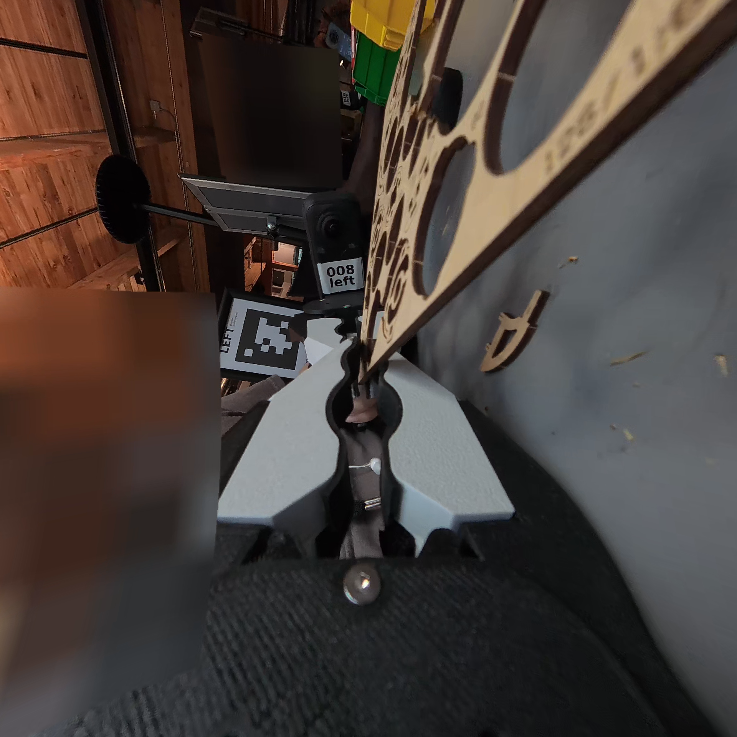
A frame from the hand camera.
distance from camera to the spot at pixel (144, 98)?
Answer:
385 cm
Give me the range from the camera to the spot at pixel (576, 339).
Answer:
8 cm
How far does the camera sit from the side among wood crumbs near (626, 359)?
Answer:
6 cm
Going by depth from the camera, is the spot at pixel (162, 200) the nearer one relative to the spot at pixel (533, 712)?
Answer:
no
Guess how far the spot at pixel (665, 242) is from the lens.
Answer:
6 cm
The spot at pixel (665, 242) is how far from the side among wood crumbs near (626, 359)?
Answer:
2 cm
